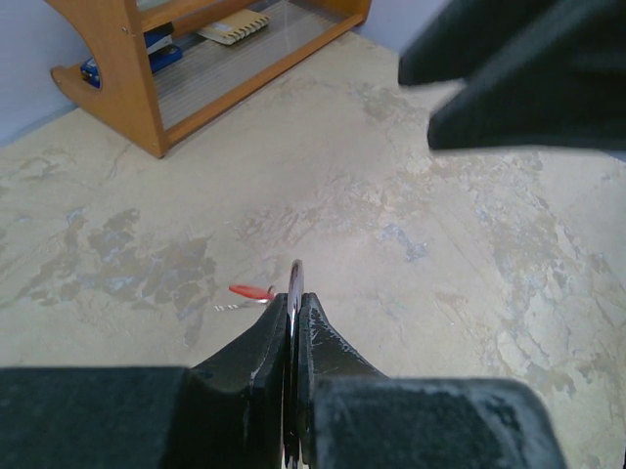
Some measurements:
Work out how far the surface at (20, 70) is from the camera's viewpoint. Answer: about 446 millimetres
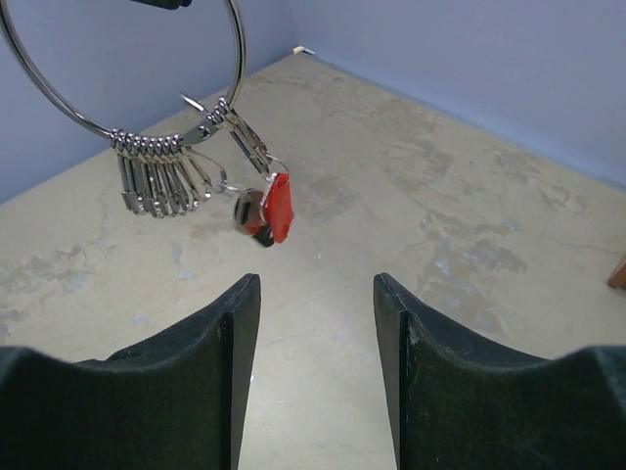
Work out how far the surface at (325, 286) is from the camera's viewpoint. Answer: about 426 millimetres
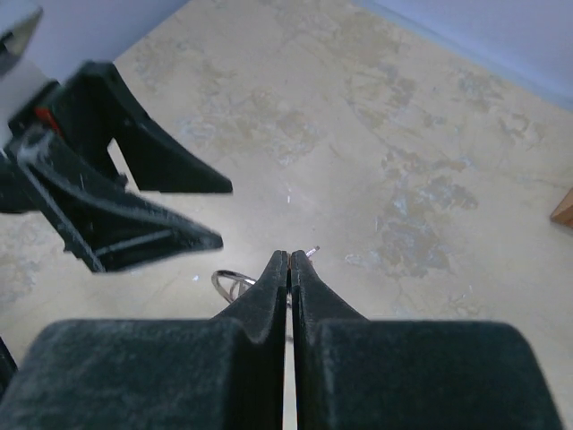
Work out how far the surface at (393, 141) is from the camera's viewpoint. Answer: about 466 millimetres
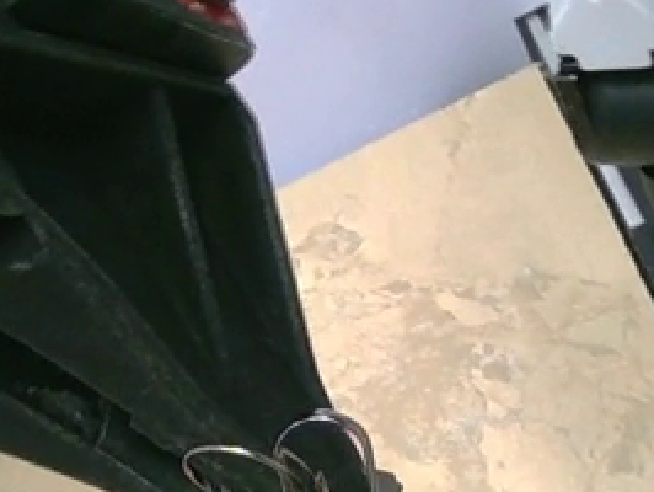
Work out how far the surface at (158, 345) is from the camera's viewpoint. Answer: about 129 millimetres
